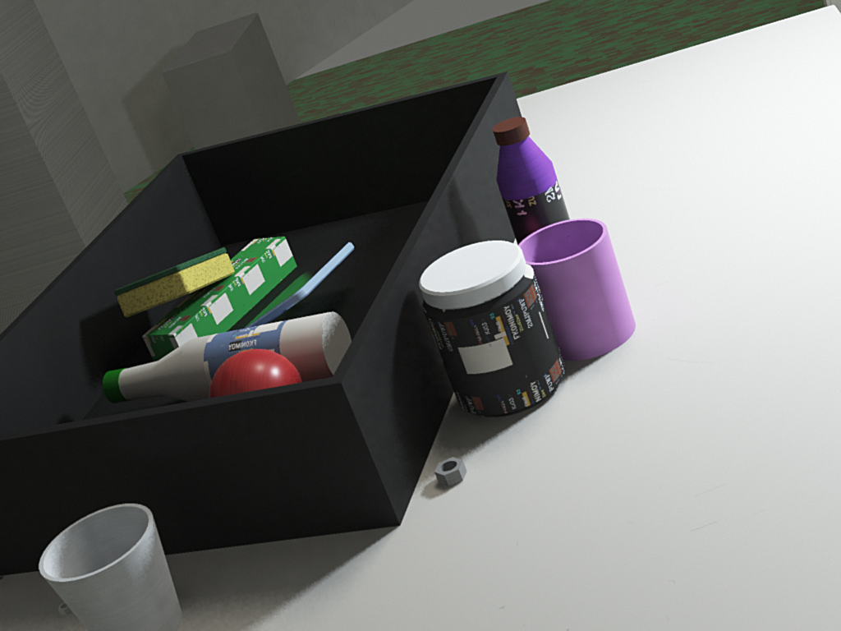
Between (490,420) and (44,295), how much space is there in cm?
47.2

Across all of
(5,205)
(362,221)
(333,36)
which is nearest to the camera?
(362,221)

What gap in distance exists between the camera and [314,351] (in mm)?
1130

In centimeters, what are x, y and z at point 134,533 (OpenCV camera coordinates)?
(-19.8, 15.1, 93.7)

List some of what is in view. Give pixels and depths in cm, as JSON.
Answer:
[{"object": "cup", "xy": [121, 583], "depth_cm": 87.5}, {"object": "mug", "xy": [581, 287], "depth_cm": 103.5}]

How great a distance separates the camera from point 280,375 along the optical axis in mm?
1070

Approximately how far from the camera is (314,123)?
1468 mm

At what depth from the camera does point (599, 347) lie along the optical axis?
1058mm

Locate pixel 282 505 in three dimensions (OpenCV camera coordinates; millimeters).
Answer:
(-98, 135, 960)

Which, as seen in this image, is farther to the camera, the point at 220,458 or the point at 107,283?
the point at 107,283

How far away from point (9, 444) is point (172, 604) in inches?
7.30

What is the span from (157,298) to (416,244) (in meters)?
0.325

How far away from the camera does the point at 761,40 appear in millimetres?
1592

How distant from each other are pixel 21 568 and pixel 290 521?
24.3 cm

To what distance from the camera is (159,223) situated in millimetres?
1460

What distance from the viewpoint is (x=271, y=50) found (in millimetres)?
4712

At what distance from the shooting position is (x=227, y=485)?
37.92 inches

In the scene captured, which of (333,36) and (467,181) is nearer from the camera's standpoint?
(467,181)
